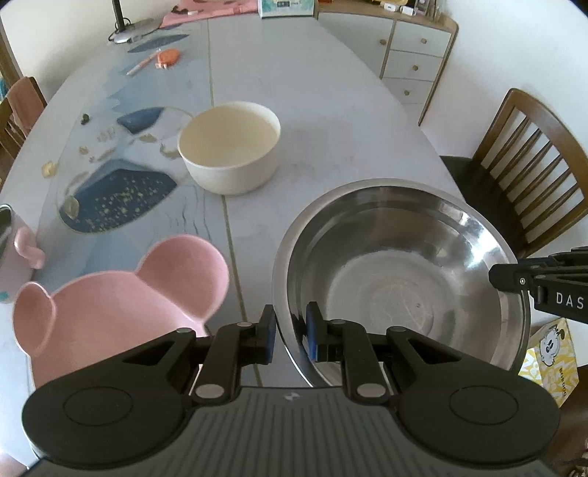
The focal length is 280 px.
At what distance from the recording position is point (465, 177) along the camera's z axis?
77.1 cm

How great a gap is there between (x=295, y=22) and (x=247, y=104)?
0.57m

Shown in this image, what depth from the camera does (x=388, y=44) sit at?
78.3cm

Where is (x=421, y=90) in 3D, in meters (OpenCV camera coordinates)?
(0.592, -0.697, 1.007)

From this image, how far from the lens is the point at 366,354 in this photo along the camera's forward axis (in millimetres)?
77

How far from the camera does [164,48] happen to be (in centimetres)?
53.3

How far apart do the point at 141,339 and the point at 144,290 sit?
44 millimetres

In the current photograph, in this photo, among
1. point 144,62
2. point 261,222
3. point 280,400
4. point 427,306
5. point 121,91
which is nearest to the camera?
point 280,400

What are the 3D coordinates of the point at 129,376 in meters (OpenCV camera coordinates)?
(-0.044, 0.036, 0.058)

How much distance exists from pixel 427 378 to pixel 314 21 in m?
0.90

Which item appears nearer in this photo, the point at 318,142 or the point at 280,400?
the point at 280,400

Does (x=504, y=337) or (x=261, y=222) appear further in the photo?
(x=261, y=222)

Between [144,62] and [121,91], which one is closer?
[121,91]

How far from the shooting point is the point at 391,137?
14.24 inches

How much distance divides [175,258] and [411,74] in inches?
46.58

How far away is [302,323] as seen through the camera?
0.484 feet

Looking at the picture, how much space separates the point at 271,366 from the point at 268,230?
136mm

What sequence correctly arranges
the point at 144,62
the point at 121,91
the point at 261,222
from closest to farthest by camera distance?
1. the point at 261,222
2. the point at 121,91
3. the point at 144,62

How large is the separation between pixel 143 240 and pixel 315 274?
0.668ft

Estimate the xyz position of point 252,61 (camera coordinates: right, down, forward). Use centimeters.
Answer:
(-7.9, -37.0, 46.6)

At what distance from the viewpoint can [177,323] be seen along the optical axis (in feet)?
0.66

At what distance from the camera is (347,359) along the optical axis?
75 millimetres

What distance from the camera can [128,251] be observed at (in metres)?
0.27
